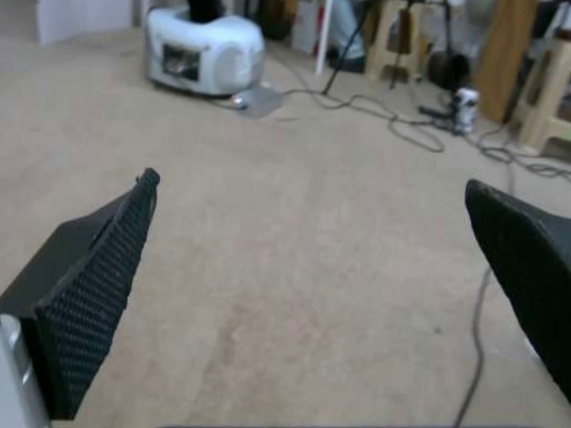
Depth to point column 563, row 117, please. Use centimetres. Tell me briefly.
From the lens, point column 563, row 117 is about 178.2 centimetres away.

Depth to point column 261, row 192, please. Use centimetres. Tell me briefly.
From the lens, point column 261, row 192 is about 104.7 centimetres away.

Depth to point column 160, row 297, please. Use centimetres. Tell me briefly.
From the lens, point column 160, row 297 is about 69.1 centimetres away.

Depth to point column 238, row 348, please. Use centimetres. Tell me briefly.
From the lens, point column 238, row 348 is about 63.9 centimetres away.

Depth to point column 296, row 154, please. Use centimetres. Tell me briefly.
From the lens, point column 296, row 154 is about 128.1 centimetres away.

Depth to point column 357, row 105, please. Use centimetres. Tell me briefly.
From the lens, point column 357, row 105 is about 185.7 centimetres away.

